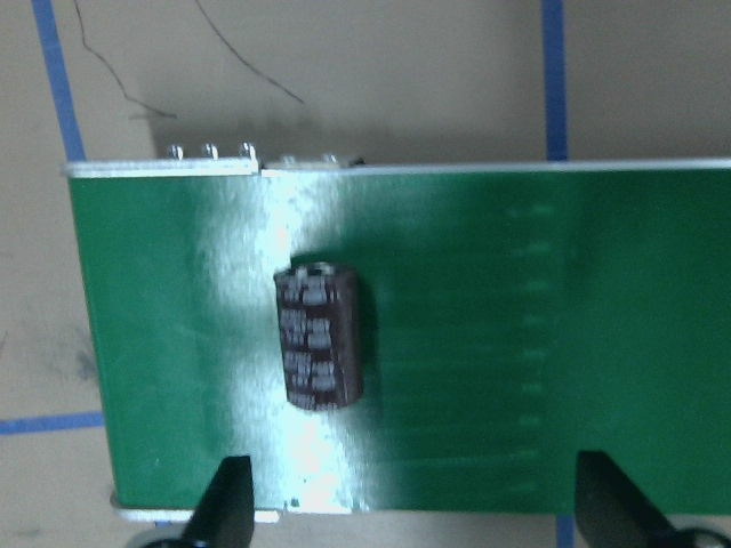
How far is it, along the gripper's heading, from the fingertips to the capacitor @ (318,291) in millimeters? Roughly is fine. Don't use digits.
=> forty-five millimetres
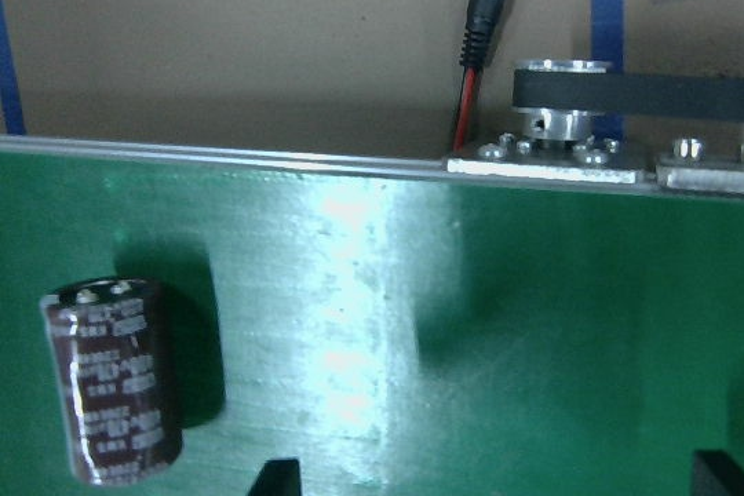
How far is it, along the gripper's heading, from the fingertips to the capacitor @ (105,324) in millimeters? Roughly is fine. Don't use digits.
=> thirteen millimetres
